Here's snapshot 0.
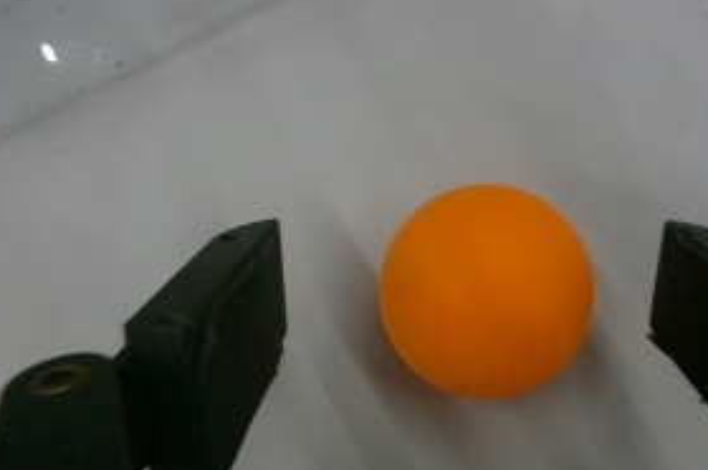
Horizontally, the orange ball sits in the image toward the right.
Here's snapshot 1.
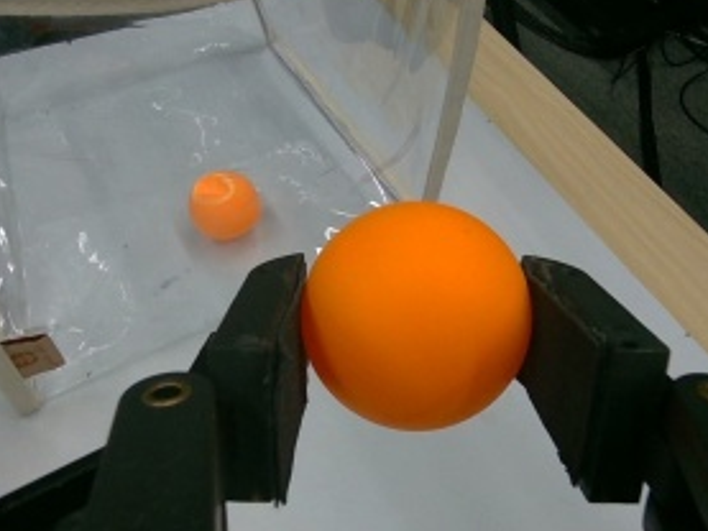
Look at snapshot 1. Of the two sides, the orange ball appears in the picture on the left.
